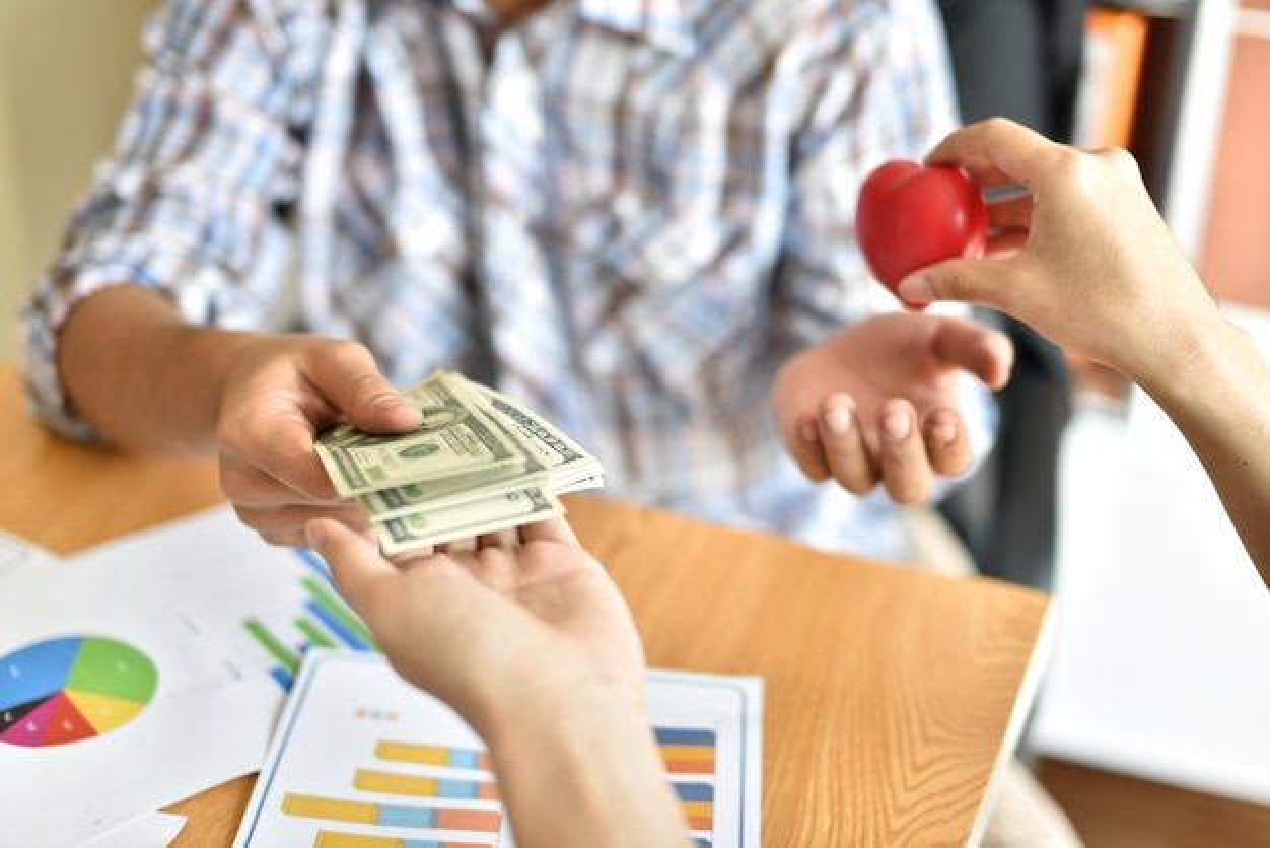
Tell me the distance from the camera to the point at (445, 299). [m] 1.67
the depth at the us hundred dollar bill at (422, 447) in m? 1.18
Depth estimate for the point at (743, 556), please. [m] 1.40
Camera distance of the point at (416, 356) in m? 1.67
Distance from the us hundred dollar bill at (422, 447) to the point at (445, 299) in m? 0.50
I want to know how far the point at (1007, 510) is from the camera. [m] 1.69
